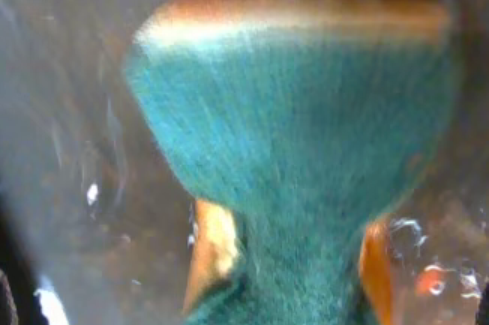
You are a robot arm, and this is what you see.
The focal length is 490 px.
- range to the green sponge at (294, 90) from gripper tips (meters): 0.043
